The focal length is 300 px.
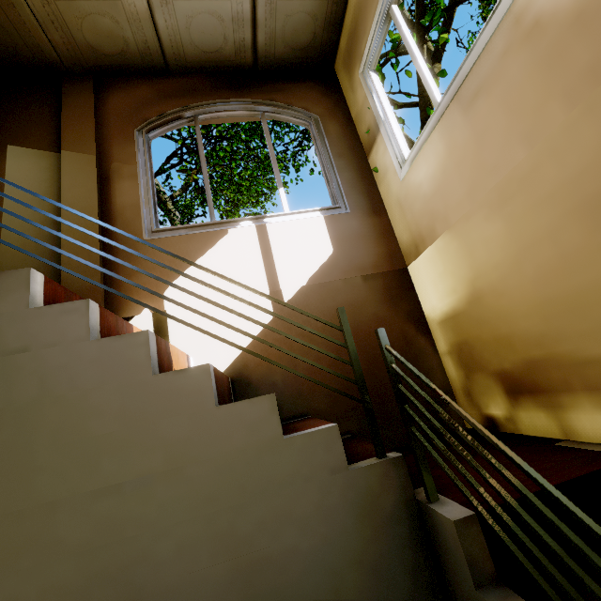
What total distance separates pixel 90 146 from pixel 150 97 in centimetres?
89

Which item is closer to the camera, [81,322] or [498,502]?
[498,502]

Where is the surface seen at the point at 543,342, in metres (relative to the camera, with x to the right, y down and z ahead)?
(1.39, 0.24, 1.72)

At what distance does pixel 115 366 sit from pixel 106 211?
1980mm

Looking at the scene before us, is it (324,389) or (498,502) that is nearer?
(498,502)

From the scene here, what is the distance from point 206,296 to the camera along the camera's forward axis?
2637 mm

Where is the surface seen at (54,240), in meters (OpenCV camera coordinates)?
(-2.16, -0.52, 2.64)

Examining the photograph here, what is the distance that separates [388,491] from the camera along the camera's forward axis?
4.62 ft

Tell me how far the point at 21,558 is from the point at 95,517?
278 mm

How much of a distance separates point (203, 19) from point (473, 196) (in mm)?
3183

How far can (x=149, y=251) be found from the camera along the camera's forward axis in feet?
8.89

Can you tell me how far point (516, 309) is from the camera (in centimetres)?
186

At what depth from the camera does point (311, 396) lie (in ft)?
8.09

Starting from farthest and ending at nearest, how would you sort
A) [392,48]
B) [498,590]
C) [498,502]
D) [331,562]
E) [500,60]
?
[392,48] > [500,60] > [331,562] > [498,502] > [498,590]

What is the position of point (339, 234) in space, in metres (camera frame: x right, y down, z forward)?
(0.39, -0.66, 3.00)

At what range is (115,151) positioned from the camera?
9.86ft

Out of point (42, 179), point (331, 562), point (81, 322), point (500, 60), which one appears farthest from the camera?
point (42, 179)

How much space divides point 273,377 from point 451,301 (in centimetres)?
157

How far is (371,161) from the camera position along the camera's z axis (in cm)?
329

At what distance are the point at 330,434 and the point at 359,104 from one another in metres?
3.41

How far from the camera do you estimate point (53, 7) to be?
2697mm

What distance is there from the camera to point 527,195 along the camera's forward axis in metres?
1.66

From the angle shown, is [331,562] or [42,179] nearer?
[331,562]
